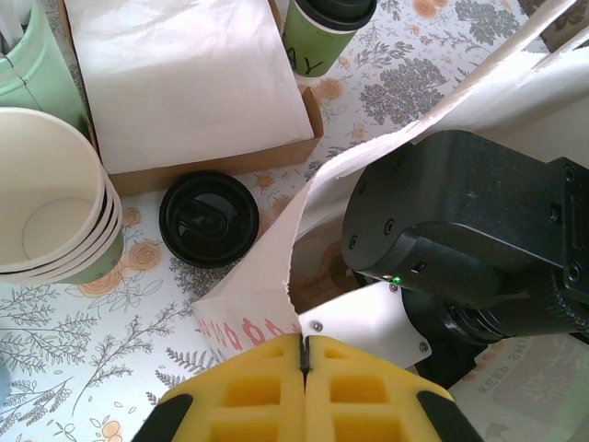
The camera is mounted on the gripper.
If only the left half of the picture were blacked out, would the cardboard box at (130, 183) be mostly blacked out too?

yes

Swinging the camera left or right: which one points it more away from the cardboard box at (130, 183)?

right

